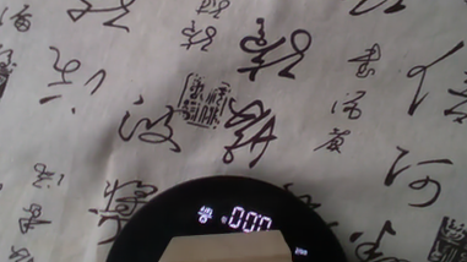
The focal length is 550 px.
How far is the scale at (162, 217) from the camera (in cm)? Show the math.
Physical size ≈ 12.1 cm
Opposite edges: (117, 232), (328, 225)
Size in pixels = √((328 − 117)² + (232 − 225)²) = 211 px
Distance = focal length × physical size ÷ size in pixels = 550 × 12.1 ÷ 211 = 31.5 cm
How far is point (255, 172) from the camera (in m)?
0.333
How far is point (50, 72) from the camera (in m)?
0.336
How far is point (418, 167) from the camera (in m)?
0.326
